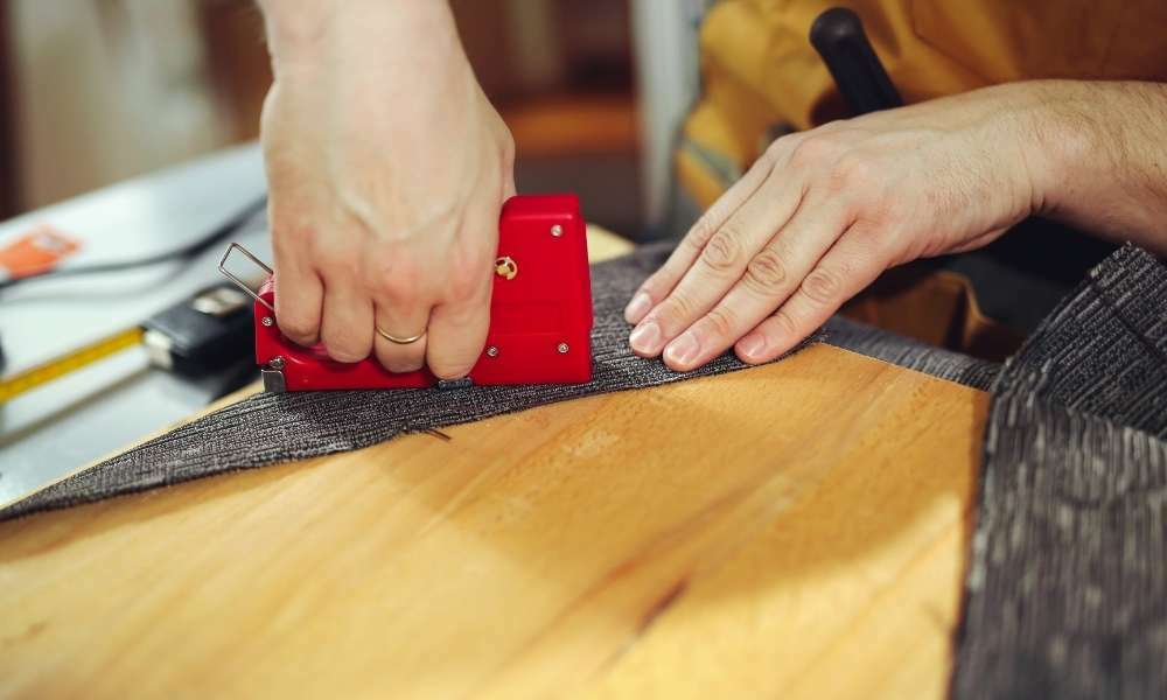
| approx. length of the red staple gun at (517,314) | 15.5 cm |
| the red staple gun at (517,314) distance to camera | 57.7 cm |
